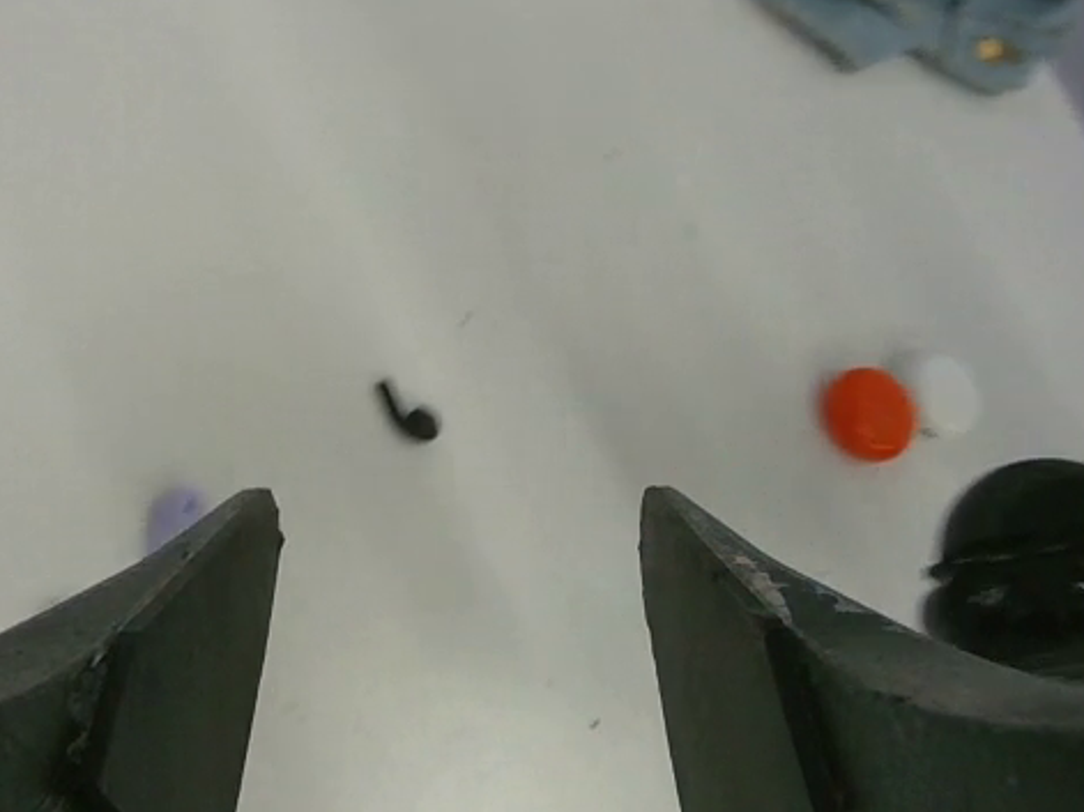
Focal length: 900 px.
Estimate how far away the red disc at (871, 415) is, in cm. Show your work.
Real span ≈ 4.8 cm
Opposite edges: (822, 415), (914, 415)
Span in pixels = 914 − 822 = 92 px
Distance = focal length × real span ÷ span in pixels = 900 × 4.8 ÷ 92 = 47.0 cm
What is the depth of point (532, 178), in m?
0.433
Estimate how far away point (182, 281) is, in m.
0.357
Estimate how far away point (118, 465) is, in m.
0.328
